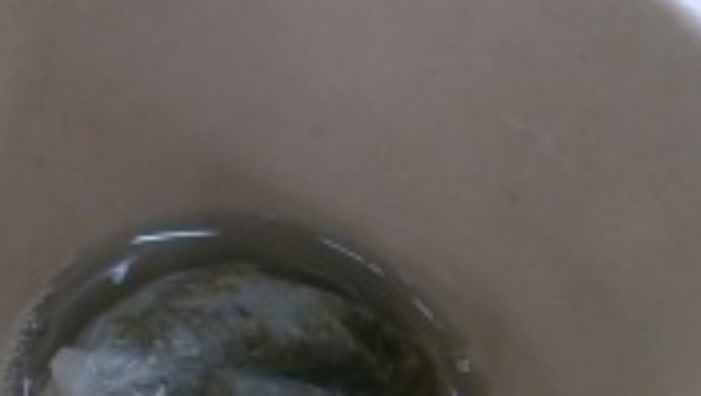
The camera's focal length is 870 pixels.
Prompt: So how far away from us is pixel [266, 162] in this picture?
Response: In this image, the depth of pixel [266, 162] is roughly 5.0 inches.

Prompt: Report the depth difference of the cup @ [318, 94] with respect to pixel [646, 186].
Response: The cup @ [318, 94] sits deeper in the scene than pixel [646, 186], by 1.1 inches.

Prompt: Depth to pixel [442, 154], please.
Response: Looking through the camera, pixel [442, 154] is about 4.4 inches away.

